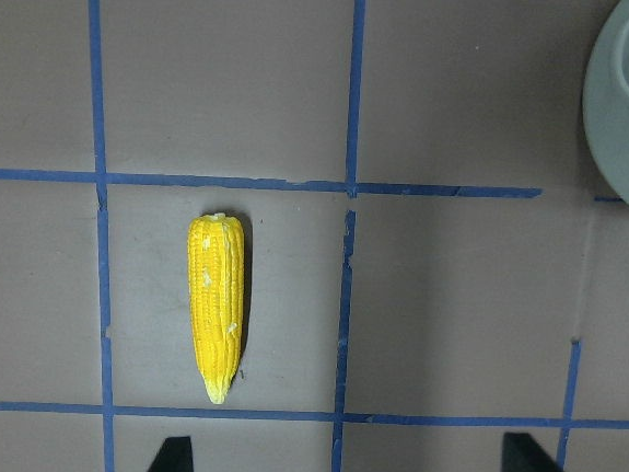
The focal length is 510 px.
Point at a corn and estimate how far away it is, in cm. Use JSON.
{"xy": [214, 245], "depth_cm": 44.5}
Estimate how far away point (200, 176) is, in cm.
48.0
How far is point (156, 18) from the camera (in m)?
0.452
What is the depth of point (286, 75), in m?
0.462
